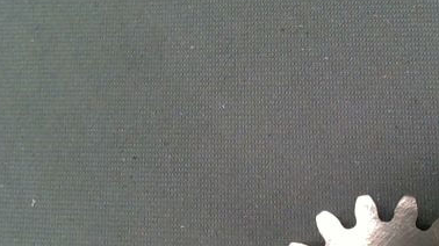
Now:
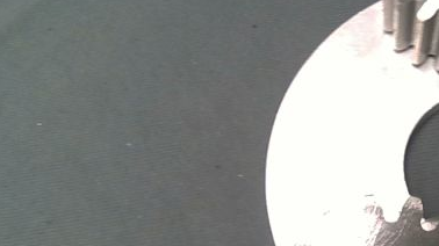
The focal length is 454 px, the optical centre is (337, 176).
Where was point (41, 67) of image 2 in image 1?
out of view
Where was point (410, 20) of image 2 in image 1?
out of view
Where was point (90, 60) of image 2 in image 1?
out of view
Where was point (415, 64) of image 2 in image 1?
out of view
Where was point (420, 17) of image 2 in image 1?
out of view
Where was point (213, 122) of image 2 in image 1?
out of view
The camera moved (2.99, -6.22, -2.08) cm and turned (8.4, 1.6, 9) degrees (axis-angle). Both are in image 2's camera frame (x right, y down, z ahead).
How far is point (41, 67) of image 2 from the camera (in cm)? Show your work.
Same point in image 1: out of view, so can't triangulate
Depth: about 16.5 cm
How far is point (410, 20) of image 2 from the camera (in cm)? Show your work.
Same point in image 1: out of view, so can't triangulate
Depth: about 13.8 cm
